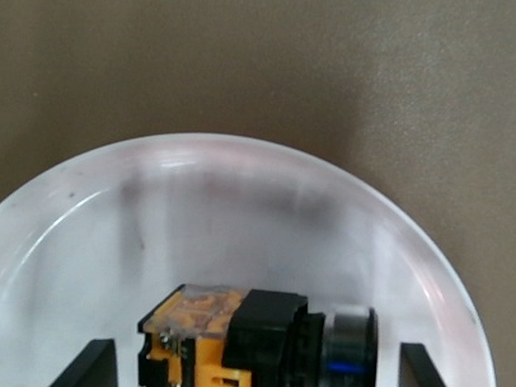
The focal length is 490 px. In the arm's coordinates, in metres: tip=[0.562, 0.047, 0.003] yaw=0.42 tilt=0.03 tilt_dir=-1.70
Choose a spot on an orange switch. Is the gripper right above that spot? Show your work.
Orange switch: pixel (256, 367)
Spot straight below the gripper: (263, 355)
Gap right in the picture ≈ 0.001 m
Gap up in the picture ≈ 0.012 m (measured parallel to the ground, though from here the point appears below the landing spot)
Picture right, in the arm's axes = (cos(yaw), sin(yaw)) = (cos(0.42), sin(0.42)) = (0.913, 0.408)
Picture up, in the arm's axes = (-sin(yaw), cos(yaw)) = (-0.408, 0.913)
Move = gap right × picture right + gap up × picture up = 0.001 × (0.913, 0.408) + 0.012 × (-0.408, 0.913) = (-0.004, 0.011) m
Goal = tip + move = (0.562, 0.047) + (-0.004, 0.011) = (0.558, 0.058) m
Length of the move = √((-0.004)² + 0.011²) = 0.012 m
Lined up (within 0.02 m)? 0.012 < 0.02, so yes
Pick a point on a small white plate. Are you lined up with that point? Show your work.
Small white plate: pixel (203, 212)
Spot straight below the gripper: (263, 355)
Gap right in the picture ≈ -0.018 m
Gap up in the picture ≈ 0.048 m
Picture right, in the arm's axes = (cos(yaw), sin(yaw)) = (cos(0.42), sin(0.42)) = (0.913, 0.408)
Picture up, in the arm's axes = (-sin(yaw), cos(yaw)) = (-0.408, 0.913)
Move = gap right × picture right + gap up × picture up = -0.018 × (0.913, 0.408) + 0.048 × (-0.408, 0.913) = (-0.036, 0.036) m
Goal = tip + move = (0.562, 0.047) + (-0.036, 0.036) = (0.526, 0.083) m
Length of the move = √((-0.036)² + 0.036²) = 0.051 m
Lined up (within 0.02 m)? 0.051 ≥ 0.02, so no
